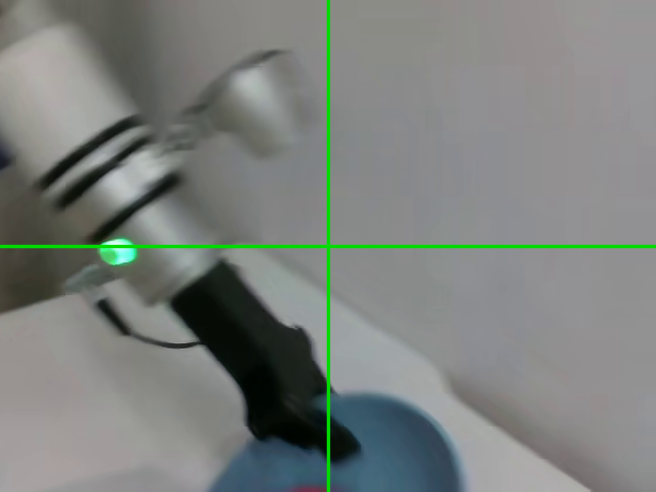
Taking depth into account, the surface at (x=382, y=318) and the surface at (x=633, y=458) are 0.27 m apart.
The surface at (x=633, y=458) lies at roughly 0.52 m from the camera.
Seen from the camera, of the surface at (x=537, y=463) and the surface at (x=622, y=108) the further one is the surface at (x=537, y=463).
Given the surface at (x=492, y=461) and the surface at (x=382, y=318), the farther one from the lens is the surface at (x=382, y=318).
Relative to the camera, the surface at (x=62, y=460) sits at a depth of 0.52 m.
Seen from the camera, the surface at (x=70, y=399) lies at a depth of 0.59 m.
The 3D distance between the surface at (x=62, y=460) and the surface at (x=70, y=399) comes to 0.08 m.
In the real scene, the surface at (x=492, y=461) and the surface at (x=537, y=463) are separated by 0.04 m, point to point.
